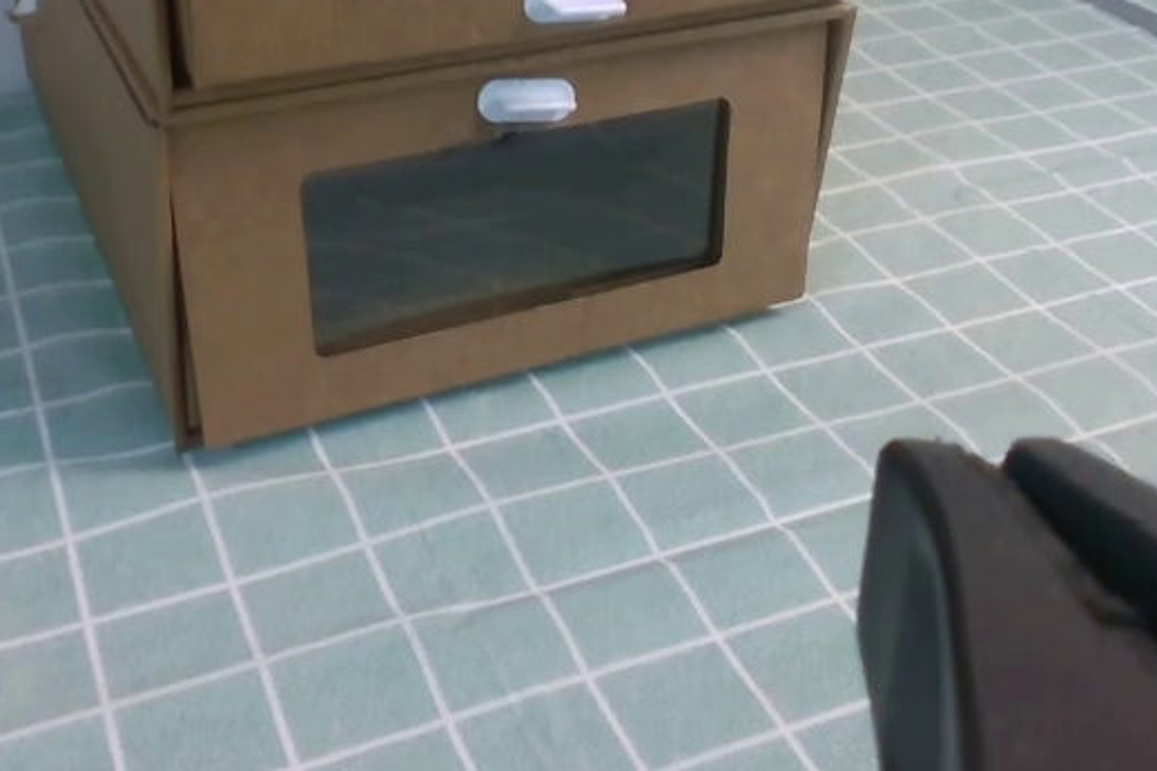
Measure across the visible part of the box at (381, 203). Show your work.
Physical size ≈ 33.4 cm
Opposite edges: (63, 155), (803, 268)
Size in pixels = √((803 - 63)² + (268 - 155)²) = 749 px
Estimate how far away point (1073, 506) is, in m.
0.100
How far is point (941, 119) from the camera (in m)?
0.749
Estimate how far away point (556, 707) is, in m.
0.410
